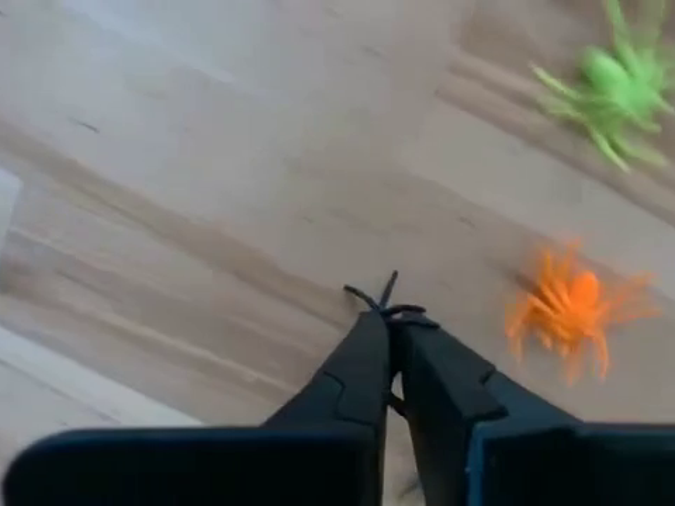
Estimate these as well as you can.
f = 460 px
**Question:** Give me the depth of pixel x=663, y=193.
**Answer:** Along the camera's viewing axis, pixel x=663, y=193 is 10.1 centimeters out.

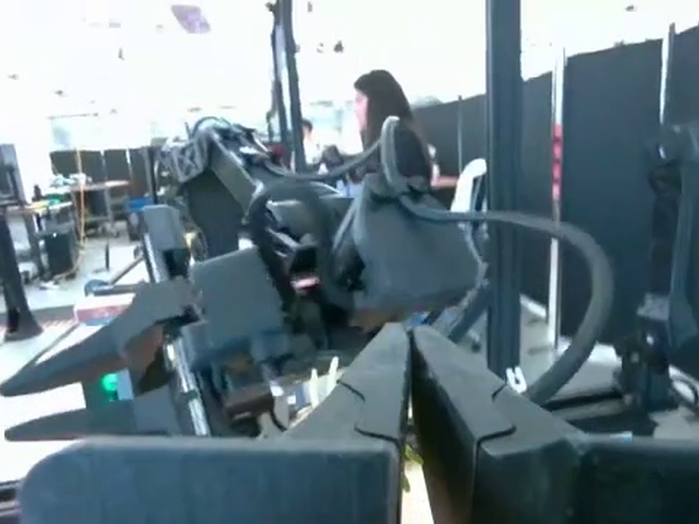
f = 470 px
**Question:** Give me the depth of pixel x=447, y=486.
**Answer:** Along the camera's viewing axis, pixel x=447, y=486 is 7.3 centimeters out.

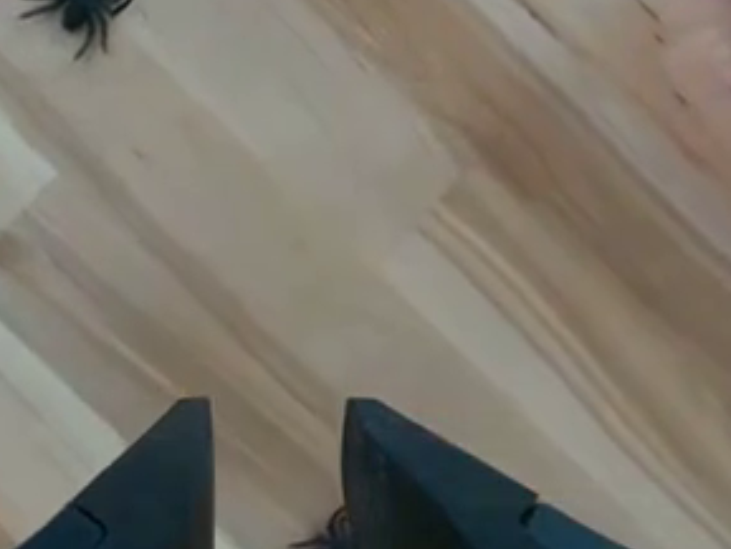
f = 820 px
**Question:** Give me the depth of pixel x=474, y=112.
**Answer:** Along the camera's viewing axis, pixel x=474, y=112 is 25.9 centimeters out.

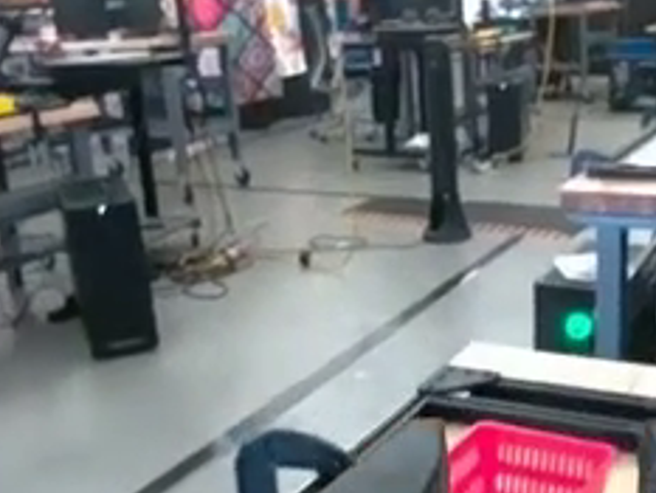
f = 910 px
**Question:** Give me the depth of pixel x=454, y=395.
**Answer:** Along the camera's viewing axis, pixel x=454, y=395 is 83.2 centimeters out.

